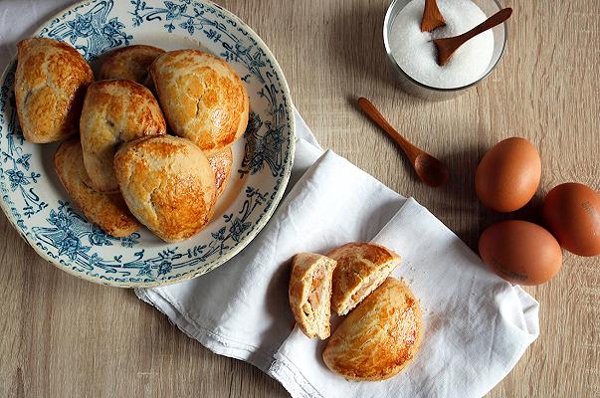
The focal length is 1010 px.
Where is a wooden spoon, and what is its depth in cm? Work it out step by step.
Position in the image: (411, 151)
Endpoints: (358, 99), (445, 183)
Size in pixels = √((445 − 358)² + (183 − 99)²) = 121 px
Actual size ≈ 8.6 cm
Depth = focal length × actual size ÷ size in pixels = 1010 × 8.6 ÷ 121 = 71.8 cm
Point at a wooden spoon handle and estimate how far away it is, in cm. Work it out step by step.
Position in the image: (388, 128)
Endpoints: (358, 99), (416, 156)
Size in pixels = √((416 − 358)² + (156 − 99)²) = 81 px
Actual size ≈ 5.8 cm
Depth = focal length × actual size ÷ size in pixels = 1010 × 5.8 ÷ 81 = 72.3 cm
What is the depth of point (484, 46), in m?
0.71
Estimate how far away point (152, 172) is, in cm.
61.2
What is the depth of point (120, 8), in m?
0.67
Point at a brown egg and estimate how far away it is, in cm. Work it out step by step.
Position in the image: (520, 252)
Endpoints: (480, 238), (560, 265)
Size in pixels = √((560 − 480)² + (265 − 238)²) = 84 px
Actual size ≈ 5.7 cm
Depth = focal length × actual size ÷ size in pixels = 1010 × 5.7 ÷ 84 = 68.5 cm
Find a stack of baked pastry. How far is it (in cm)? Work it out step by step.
Position in the image: (134, 131)
Endpoints: (15, 76), (228, 177)
Size in pixels = √((228 − 15)² + (177 − 76)²) = 236 px
Actual size ≈ 14.7 cm
Depth = focal length × actual size ÷ size in pixels = 1010 × 14.7 ÷ 236 = 62.9 cm
